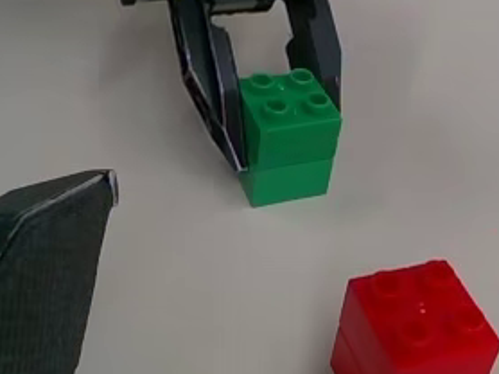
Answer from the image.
Using top-left origin pixel coordinates, which of the red studded plastic cube at (419, 347) or the green cube at (289, 114) has the minimum vertical coordinate? Answer: The green cube
If I push the red studded plastic cube at (419, 347) from its right side, will it move away from the centre or toward the centre of the photo? Answer: Toward the centre
If I nudge the red studded plastic cube at (419, 347) away from the green cube at (289, 114), which way does it travel in the photo, right or left? Answer: Right
